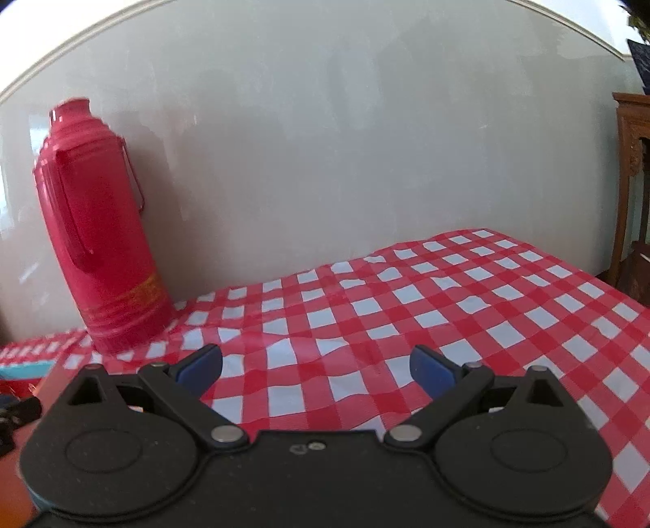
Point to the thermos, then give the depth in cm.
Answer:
[102, 244], 30.7 cm

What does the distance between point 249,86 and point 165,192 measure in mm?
217

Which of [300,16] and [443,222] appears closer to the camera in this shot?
[300,16]

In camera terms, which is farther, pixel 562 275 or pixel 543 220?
pixel 543 220

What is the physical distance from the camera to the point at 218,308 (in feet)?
1.380

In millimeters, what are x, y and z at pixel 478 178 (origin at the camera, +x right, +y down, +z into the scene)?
(310, -186, 505)

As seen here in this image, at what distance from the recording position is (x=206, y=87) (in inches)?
15.20

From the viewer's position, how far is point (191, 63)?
365 mm

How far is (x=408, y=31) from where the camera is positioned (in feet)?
1.274

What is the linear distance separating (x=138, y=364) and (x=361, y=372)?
0.898ft

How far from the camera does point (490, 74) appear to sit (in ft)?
1.410

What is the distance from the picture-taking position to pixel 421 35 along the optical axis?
1.289ft

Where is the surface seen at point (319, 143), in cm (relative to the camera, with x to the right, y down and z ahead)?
(0.2, -20.7, 44.8)

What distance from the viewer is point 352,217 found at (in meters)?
0.498

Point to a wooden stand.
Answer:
[632, 171]

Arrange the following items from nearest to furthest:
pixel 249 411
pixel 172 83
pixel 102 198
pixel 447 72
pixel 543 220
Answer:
pixel 249 411 → pixel 102 198 → pixel 172 83 → pixel 447 72 → pixel 543 220

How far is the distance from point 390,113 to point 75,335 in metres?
0.682

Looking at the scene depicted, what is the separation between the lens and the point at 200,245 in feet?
1.556

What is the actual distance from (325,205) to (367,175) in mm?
87
